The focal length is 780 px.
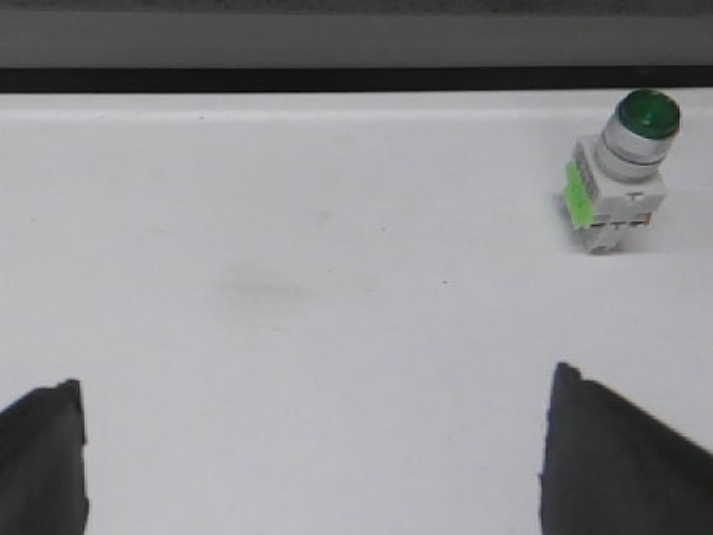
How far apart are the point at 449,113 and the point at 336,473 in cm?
21.1

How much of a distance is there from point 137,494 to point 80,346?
0.068 meters

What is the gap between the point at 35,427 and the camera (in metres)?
0.094

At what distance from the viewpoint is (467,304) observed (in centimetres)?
35.5

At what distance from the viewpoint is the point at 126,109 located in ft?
1.293

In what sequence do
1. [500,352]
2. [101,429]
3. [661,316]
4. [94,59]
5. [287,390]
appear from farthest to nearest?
[94,59], [661,316], [500,352], [287,390], [101,429]

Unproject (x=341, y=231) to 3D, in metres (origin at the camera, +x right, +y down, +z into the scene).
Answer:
(-0.007, -0.017, 0.368)

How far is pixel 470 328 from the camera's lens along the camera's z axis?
0.348m

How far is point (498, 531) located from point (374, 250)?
133mm

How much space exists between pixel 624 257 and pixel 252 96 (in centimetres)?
20.4

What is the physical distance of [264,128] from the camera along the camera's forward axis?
0.400 m

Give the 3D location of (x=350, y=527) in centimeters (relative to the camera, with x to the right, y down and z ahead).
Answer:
(-0.2, 9.6, 29.1)

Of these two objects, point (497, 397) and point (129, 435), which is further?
point (497, 397)

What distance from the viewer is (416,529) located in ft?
0.965

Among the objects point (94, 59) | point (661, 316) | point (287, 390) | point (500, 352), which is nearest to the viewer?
point (287, 390)

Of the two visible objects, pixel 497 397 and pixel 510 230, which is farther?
pixel 510 230

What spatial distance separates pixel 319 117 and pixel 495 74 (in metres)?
0.101

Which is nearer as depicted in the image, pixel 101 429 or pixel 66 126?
pixel 101 429

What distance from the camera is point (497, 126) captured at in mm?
423

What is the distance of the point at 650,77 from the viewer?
17.59 inches

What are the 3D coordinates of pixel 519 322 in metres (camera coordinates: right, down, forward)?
(0.072, 0.024, 0.353)

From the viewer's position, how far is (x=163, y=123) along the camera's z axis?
39.2cm

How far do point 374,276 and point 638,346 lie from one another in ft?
0.393
